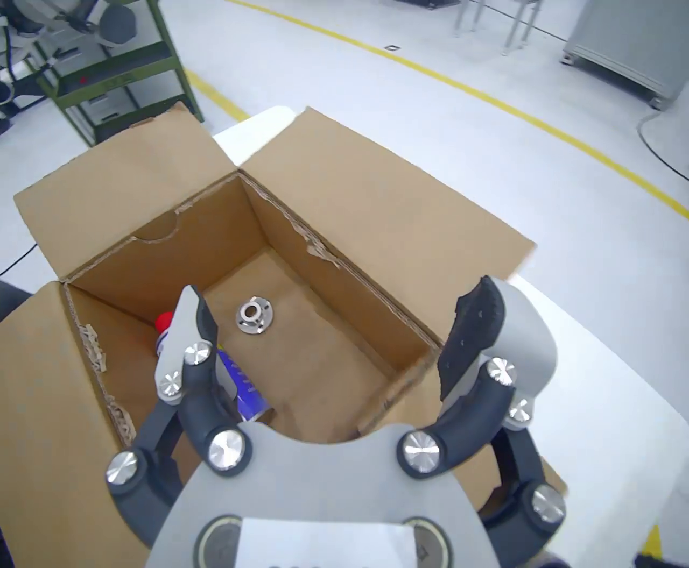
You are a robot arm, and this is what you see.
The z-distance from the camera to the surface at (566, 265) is 1.097 m.
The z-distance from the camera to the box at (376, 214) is 0.246 m.
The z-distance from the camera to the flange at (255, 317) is 0.365 m.
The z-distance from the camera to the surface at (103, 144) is 0.288 m.
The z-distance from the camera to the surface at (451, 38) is 2.191 m.
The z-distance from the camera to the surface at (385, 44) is 2.132 m.
